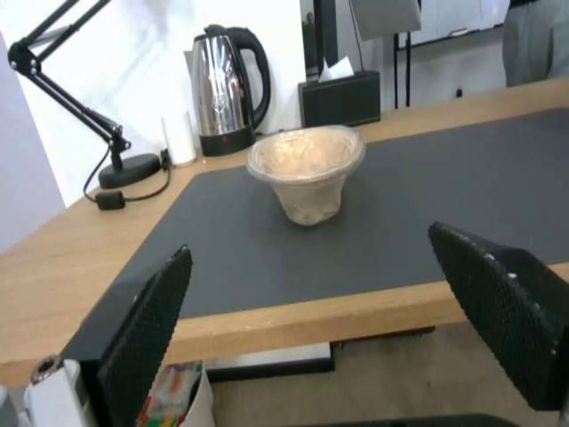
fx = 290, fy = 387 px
Question: Need the closer of pixel 475,167 and pixel 456,243 to the camera. Tell me briefly.
Answer: Pixel 456,243 sits closer.

Question: What margin of depth does pixel 354,120 have over pixel 446,145, in centimeters? Tell me briefly.
Answer: 23.9 cm behind.

Question: Of pixel 115,395 and pixel 184,115, is the latter farther from the camera? (Y/N)
Answer: Y

Question: How far off is pixel 240,163 from whoever took this picture, in centimeters? Tell me briefly.
Answer: The camera is 65.6 cm from pixel 240,163.

Question: How far off is pixel 115,395 from pixel 240,163, in centimeters? Tell me briefly.
Answer: roughly 60.3 cm

Question: For the log: distance between pixel 475,167 and pixel 184,115, in centimeters? Tell me briefly.
Answer: 60.4 cm or so.

